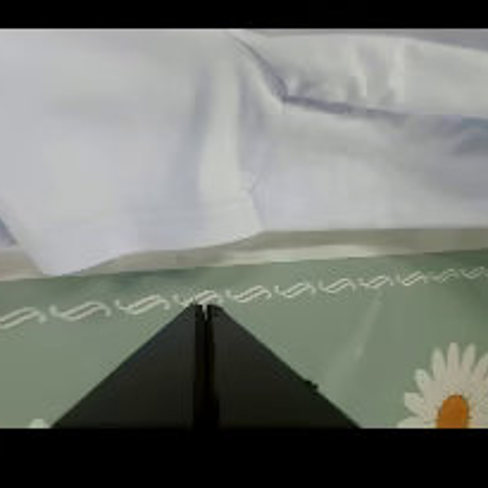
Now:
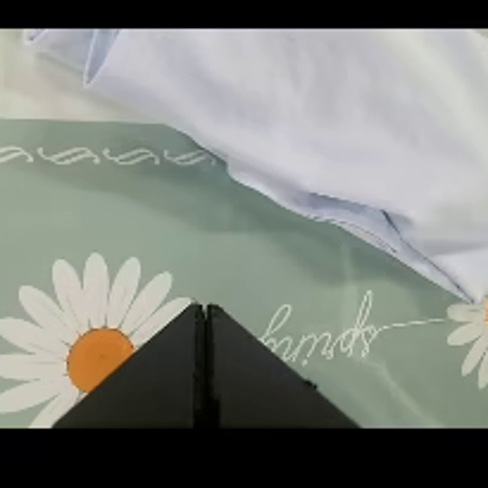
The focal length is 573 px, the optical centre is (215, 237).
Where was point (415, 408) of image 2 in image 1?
out of view
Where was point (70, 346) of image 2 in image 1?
out of view
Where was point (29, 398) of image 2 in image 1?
out of view
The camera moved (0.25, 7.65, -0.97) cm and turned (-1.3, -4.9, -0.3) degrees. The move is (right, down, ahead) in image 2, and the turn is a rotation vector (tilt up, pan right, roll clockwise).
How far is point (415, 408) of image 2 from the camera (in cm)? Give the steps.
Match in image 1: out of view, so can't triangulate
Depth by eye ≈ 40.8 cm
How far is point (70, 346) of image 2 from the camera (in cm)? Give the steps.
Match in image 1: out of view, so can't triangulate
Depth by eye ≈ 31.1 cm
